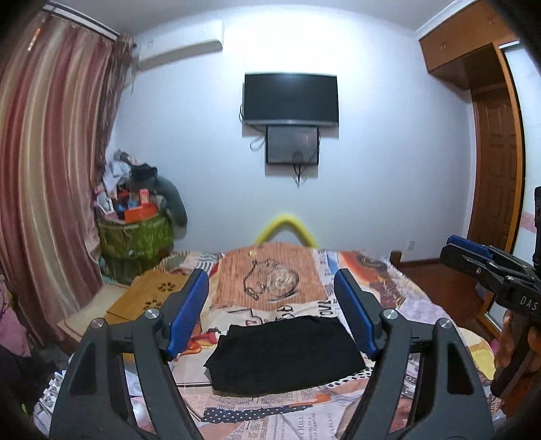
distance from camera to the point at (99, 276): 116 cm.
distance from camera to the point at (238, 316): 62 cm.
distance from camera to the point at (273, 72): 133 cm.
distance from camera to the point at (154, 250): 139 cm.
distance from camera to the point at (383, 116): 144 cm.
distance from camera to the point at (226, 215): 170 cm.
